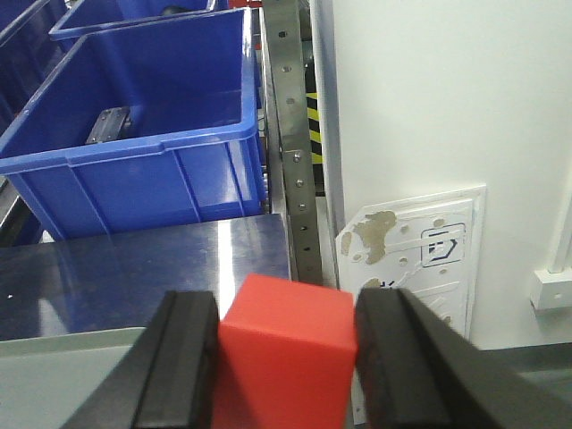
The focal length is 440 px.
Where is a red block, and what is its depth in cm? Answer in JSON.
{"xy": [289, 344], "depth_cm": 9.2}
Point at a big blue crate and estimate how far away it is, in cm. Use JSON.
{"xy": [188, 169], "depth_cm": 61.1}
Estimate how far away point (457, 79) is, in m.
0.80
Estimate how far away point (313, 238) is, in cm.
84.7
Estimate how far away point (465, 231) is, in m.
0.95
